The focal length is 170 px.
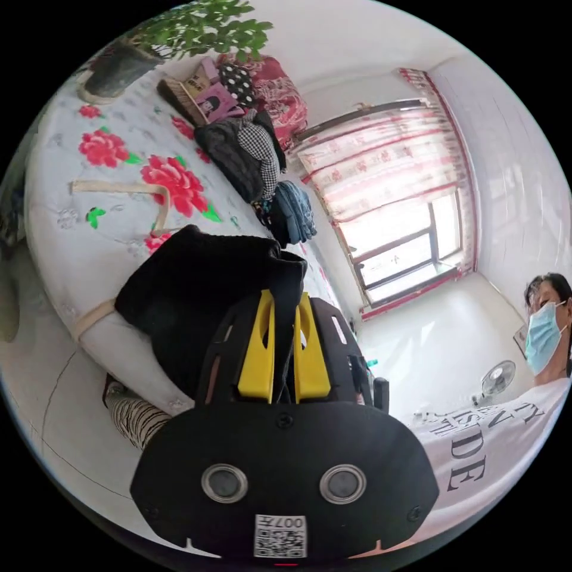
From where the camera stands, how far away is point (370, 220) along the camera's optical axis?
6.514 feet

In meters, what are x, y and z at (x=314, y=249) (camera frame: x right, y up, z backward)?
(0.332, 0.502, -2.046)

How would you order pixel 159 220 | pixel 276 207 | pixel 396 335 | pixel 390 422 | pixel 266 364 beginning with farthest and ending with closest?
pixel 396 335, pixel 276 207, pixel 159 220, pixel 266 364, pixel 390 422

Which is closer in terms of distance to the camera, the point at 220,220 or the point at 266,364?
the point at 266,364

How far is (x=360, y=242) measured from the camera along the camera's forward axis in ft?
7.43

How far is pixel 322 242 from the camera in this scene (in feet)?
6.90

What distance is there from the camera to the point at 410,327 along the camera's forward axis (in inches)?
83.75

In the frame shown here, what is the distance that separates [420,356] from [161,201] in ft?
9.07

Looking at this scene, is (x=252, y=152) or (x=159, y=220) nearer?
(x=159, y=220)

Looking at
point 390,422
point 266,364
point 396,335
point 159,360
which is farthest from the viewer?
point 396,335

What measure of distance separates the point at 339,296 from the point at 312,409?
2.65m

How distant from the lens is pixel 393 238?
212.7 cm

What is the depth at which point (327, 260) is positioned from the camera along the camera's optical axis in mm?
2245

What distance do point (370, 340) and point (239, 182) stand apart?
8.869ft

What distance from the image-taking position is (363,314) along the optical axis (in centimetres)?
265.3

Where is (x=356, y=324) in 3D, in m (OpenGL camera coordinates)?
(1.227, -0.615, -2.833)

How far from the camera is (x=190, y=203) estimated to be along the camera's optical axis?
1.081ft

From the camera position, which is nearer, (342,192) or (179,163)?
(179,163)

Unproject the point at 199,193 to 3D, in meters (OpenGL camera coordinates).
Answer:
(-0.238, 0.260, -0.371)

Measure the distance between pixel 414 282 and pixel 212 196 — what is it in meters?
2.98

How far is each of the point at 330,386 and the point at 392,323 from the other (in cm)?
291.4

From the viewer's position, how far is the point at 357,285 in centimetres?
245.6

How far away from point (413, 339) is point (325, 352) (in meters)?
2.72
